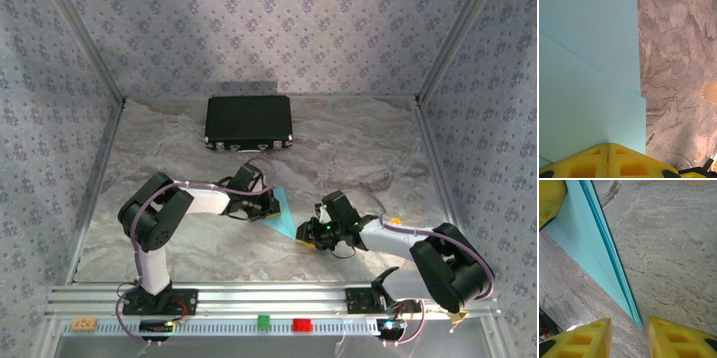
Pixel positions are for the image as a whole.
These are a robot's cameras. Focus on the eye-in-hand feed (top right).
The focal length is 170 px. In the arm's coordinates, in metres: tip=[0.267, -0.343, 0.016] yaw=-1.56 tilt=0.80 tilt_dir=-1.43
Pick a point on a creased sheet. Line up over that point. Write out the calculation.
Creased sheet: pixel (550, 70)
Where the gripper would land: (604, 151)
Error right in the picture ≈ -0.026 m
Error up in the picture ≈ 0.051 m
Picture right, in the arm's axes = (cos(yaw), sin(yaw)) = (cos(-1.56), sin(-1.56)) = (0.011, -1.000)
Picture up, in the arm's axes = (-sin(yaw), cos(yaw)) = (1.000, 0.011)
Move = error right × picture right + error up × picture up = -0.026 × (0.011, -1.000) + 0.051 × (1.000, 0.011) = (0.051, 0.027) m
New position = tip + move = (0.267, -0.343) + (0.051, 0.027) = (0.318, -0.316) m
Distance to move = √(0.051² + 0.027²) = 0.058 m
Already lined up (within 0.02 m)? 0.058 ≥ 0.02, so no
